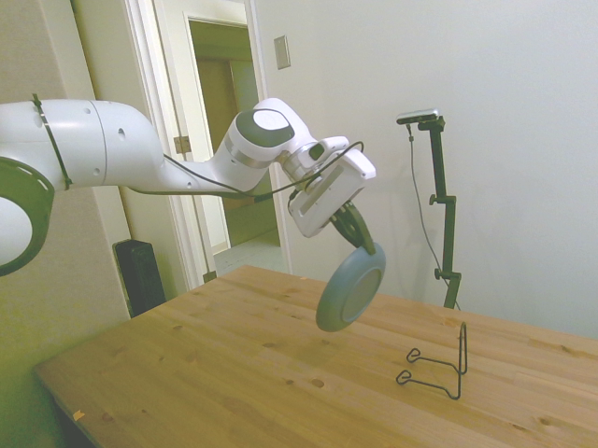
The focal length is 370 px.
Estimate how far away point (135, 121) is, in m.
0.472
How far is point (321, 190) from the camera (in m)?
0.668
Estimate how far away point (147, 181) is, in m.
0.530
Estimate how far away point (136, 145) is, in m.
0.470
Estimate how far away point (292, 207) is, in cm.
72.5
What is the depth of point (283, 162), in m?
0.680
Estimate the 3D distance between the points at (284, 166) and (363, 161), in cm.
15.2
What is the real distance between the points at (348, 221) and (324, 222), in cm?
7.7
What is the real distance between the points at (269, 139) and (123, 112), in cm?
22.2
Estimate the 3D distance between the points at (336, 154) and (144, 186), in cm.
30.6
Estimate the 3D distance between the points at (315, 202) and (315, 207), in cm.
1.1
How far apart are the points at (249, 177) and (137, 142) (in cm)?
22.3
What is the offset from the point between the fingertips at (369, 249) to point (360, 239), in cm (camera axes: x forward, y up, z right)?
-0.5, 1.8, -1.7
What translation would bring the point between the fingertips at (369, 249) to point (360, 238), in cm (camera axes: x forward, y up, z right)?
-0.6, 2.0, -1.7
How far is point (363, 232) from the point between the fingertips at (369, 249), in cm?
3.2
